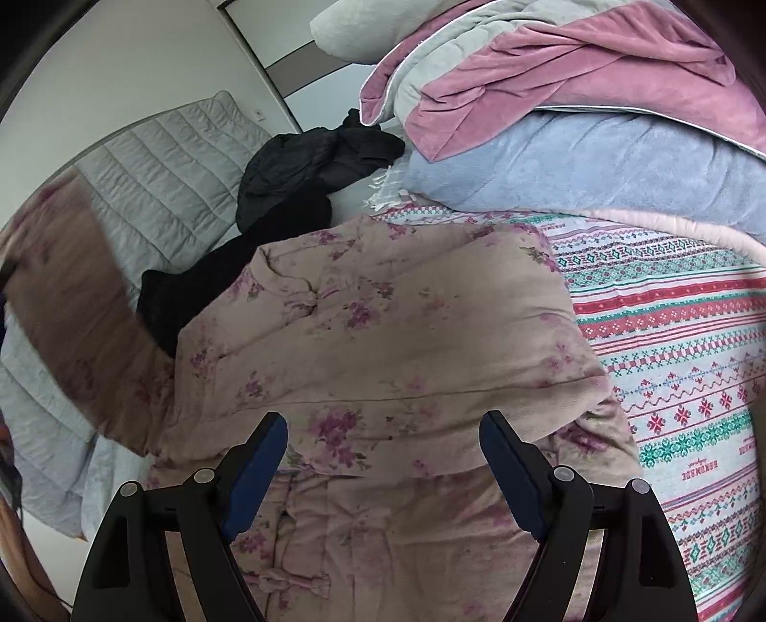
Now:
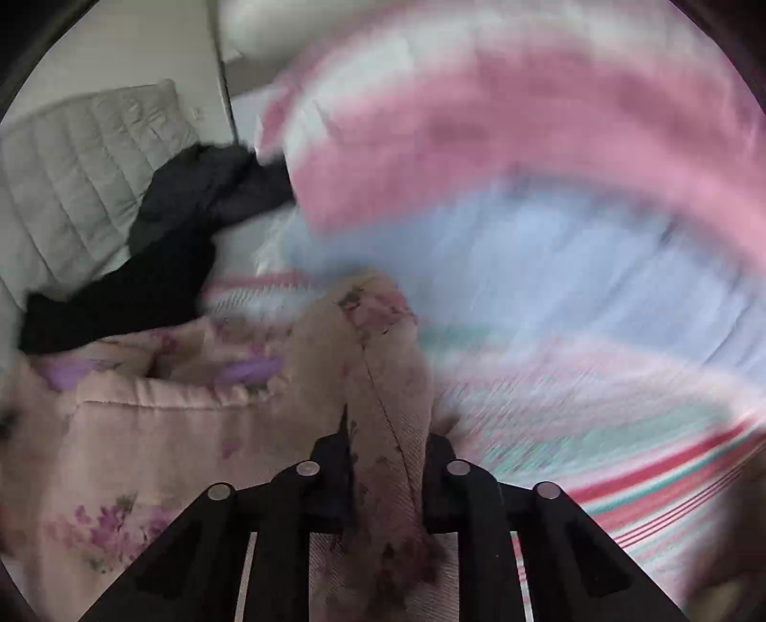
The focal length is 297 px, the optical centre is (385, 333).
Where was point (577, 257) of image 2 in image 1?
[587, 152]
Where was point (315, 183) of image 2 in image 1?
[418, 132]
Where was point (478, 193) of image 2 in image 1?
[516, 124]
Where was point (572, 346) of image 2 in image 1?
[608, 219]
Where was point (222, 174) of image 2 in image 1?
[317, 151]
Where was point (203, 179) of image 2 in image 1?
[302, 157]
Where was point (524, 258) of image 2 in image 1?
[555, 158]
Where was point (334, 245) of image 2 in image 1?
[437, 170]
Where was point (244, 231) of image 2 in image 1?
[349, 191]
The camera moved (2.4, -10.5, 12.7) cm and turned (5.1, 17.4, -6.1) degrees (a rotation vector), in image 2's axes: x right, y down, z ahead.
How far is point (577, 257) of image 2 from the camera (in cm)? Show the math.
Match in image 1: (587, 152)
Lens distortion: too large to triangulate
Depth: about 18.6 cm
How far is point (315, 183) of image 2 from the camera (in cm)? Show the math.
Match in image 1: (418, 132)
Lens distortion: too large to triangulate
Depth: about 20.4 cm
